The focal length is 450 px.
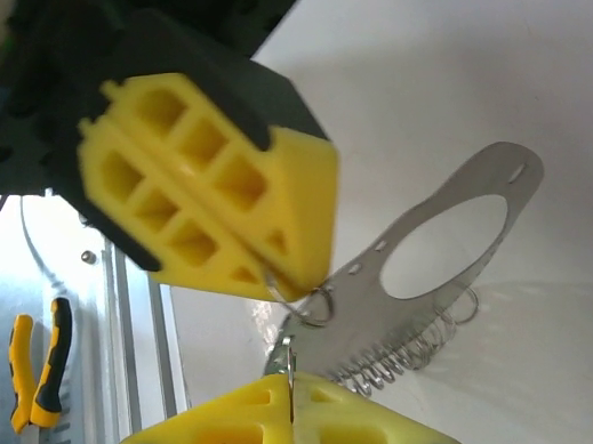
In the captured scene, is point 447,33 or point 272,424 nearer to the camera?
point 272,424

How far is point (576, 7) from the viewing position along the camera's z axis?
297mm

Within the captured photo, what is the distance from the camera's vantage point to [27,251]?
0.41 meters

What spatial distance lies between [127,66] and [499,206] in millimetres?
231

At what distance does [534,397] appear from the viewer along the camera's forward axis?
22.3 cm

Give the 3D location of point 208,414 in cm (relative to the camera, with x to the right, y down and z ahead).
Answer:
(-1.4, 3.2, 7.2)

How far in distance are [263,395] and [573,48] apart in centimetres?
30.8

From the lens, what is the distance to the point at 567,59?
28.5 centimetres

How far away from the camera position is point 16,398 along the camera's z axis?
0.32m

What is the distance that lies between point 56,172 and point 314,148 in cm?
6.5

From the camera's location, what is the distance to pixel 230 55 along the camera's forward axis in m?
0.11

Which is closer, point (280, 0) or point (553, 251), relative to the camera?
point (280, 0)

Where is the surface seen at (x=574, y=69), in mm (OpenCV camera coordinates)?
(171, -94, 282)

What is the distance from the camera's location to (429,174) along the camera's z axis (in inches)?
11.42

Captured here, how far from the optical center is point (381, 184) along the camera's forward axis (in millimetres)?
300

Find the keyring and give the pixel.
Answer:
(505, 186)

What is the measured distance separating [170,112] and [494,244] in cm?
21.0

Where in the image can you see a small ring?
(314,304)

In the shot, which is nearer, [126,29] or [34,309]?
[126,29]
